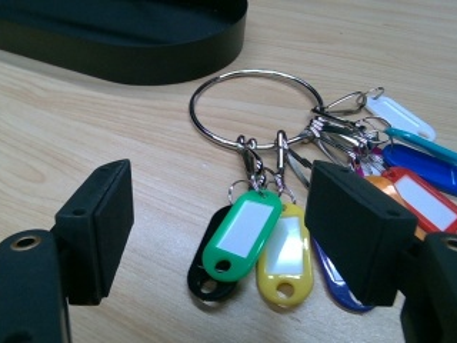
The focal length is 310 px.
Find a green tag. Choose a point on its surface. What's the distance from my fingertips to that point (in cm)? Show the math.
Where the fingertips would meet: at (219, 195), depth: about 11.2 cm
Green tag: at (234, 246), depth: about 12.6 cm
Forward = object depth - fingertip depth = 12.6 - 11.2 = 1.4 cm
Right of the fingertips: about 0.7 cm
Down from the fingertips: about 2.2 cm
Straight-line distance = sqrt(forward^2 + right^2 + down^2) = sqrt(1.4^2 + 0.7^2 + 2.2^2) = 2.7 cm
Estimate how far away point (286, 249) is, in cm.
12.9
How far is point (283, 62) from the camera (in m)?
0.247
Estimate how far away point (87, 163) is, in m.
0.172
